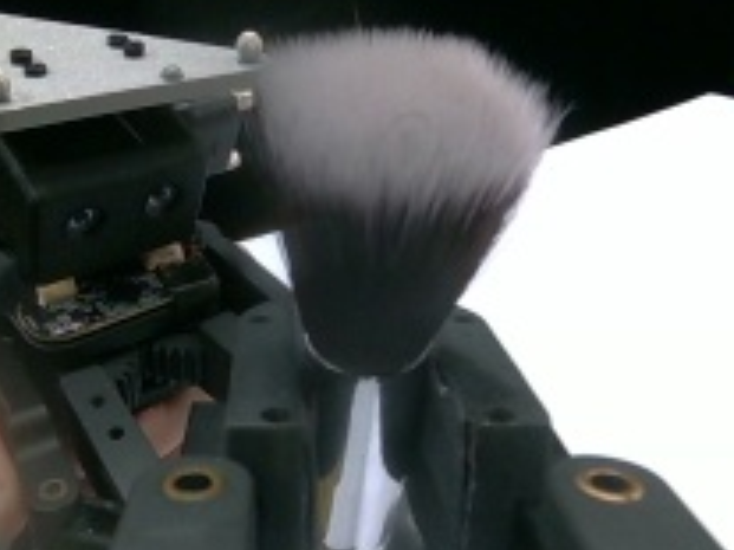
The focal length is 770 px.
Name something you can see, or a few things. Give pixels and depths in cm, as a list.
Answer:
- makeup brush [388, 225]: 7.2 cm

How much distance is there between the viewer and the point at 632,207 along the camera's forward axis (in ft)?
1.568

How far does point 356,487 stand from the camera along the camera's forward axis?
90mm

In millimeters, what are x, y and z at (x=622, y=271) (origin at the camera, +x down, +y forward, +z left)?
(-1, 418, -132)

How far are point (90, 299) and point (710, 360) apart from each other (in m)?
0.269

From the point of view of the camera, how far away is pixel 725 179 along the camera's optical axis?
1.590ft

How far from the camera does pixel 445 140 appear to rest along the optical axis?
0.071m

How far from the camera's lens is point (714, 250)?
41.9 centimetres

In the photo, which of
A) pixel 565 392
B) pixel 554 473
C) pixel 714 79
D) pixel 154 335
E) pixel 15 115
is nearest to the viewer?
pixel 554 473

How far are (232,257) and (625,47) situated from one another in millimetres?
898

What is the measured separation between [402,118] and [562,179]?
1.566ft

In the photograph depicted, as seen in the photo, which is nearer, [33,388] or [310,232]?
[310,232]

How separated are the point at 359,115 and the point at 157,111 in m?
0.124

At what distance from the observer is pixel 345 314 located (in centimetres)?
7.9

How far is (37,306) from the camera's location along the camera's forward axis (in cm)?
17.5

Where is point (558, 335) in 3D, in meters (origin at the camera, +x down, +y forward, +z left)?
(0.029, 0.377, -0.090)

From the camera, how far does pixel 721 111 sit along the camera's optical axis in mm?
578

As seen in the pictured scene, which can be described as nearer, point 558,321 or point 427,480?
point 427,480
